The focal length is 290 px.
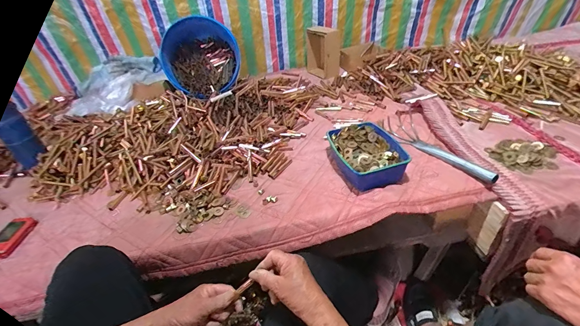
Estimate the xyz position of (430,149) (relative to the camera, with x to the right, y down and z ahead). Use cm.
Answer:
(36.4, -3.5, 76.2)

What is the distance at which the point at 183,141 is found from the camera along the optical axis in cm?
82.1

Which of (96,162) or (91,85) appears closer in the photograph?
(96,162)

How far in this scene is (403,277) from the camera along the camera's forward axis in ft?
3.31

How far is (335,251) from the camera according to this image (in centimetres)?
70.5

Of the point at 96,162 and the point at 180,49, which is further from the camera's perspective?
the point at 180,49

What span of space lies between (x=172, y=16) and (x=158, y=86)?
330 millimetres

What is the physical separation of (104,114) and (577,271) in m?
1.26

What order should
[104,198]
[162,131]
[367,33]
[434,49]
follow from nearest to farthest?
[104,198] → [162,131] → [434,49] → [367,33]

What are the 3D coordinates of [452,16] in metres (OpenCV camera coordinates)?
(0.753, -0.677, 1.364)

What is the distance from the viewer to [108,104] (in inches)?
42.32

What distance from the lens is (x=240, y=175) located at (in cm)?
75.7

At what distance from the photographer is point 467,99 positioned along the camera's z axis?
3.197 feet

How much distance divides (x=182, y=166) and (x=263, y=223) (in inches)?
11.16

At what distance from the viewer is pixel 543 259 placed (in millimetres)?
482

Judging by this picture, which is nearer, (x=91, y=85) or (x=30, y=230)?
(x=30, y=230)

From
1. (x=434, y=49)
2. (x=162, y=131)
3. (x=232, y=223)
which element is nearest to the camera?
(x=232, y=223)

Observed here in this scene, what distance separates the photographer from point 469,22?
1391 mm

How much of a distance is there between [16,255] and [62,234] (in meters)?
0.08

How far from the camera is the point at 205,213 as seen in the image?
657 millimetres

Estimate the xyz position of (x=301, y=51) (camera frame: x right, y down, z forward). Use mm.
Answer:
(53, -513, 1352)

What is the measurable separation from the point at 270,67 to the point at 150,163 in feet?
2.60

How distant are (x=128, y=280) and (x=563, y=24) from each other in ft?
6.94
